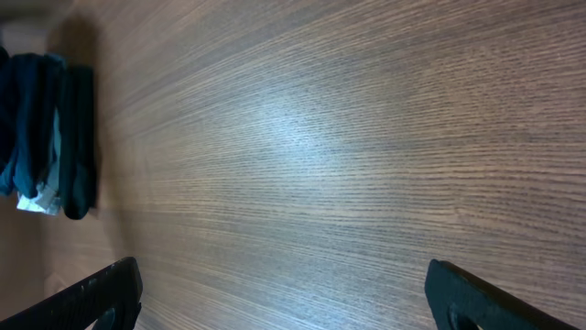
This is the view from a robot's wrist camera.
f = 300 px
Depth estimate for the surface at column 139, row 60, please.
39.2 centimeters

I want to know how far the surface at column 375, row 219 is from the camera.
19.8 centimeters

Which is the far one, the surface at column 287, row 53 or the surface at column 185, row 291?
the surface at column 185, row 291

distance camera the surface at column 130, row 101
41.5 centimeters

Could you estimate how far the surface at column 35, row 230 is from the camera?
78.9 centimeters

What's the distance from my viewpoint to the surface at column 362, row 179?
20.3 centimeters

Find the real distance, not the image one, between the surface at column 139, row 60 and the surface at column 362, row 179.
34.6 centimeters

